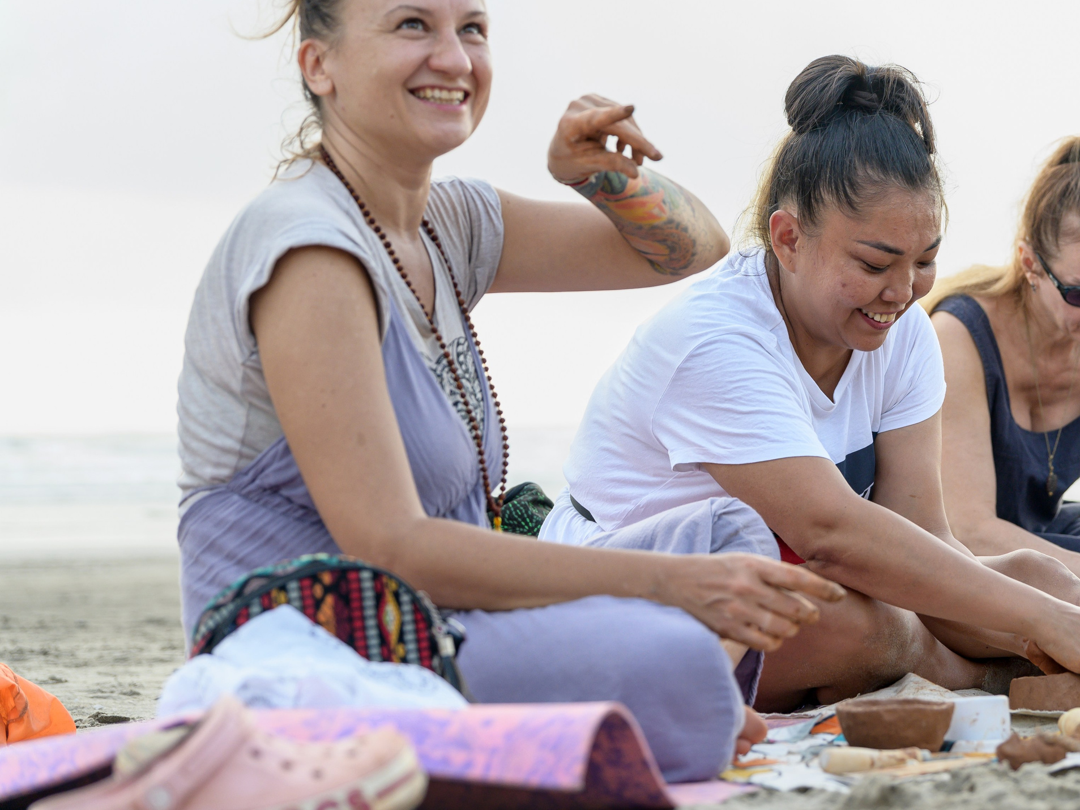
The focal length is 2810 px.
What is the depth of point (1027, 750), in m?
2.415
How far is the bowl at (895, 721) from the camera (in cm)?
260.0
